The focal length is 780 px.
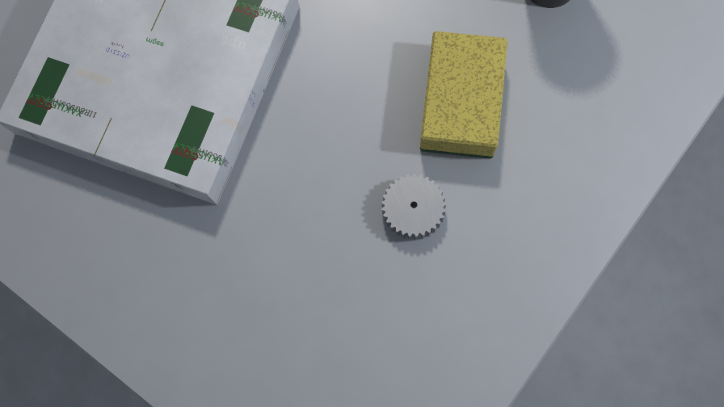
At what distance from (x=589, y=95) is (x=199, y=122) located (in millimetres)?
328

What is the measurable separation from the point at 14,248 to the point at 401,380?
341 millimetres

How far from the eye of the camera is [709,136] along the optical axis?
4.214ft

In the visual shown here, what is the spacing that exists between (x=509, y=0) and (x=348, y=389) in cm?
36.3

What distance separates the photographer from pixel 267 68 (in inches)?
26.29

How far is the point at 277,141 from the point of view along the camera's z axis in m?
0.670

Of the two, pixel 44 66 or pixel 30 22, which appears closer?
pixel 44 66

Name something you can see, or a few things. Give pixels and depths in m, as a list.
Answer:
- gear [418,198]: 0.635 m
- sponge [464,94]: 0.634 m

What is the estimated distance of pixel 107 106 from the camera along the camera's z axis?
0.647 m

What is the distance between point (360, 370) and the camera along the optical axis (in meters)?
0.621

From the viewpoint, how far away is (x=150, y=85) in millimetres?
650

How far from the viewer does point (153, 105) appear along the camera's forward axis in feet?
2.117

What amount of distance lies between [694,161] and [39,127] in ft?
3.364

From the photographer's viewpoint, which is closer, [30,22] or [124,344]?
[124,344]

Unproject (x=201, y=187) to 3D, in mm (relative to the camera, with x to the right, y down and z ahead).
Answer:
(-128, -13, 626)

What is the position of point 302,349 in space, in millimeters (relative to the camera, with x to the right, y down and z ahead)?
(-48, 117, 627)

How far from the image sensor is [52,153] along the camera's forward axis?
26.66 inches

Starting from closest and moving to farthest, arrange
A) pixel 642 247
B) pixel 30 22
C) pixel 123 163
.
pixel 123 163 < pixel 30 22 < pixel 642 247
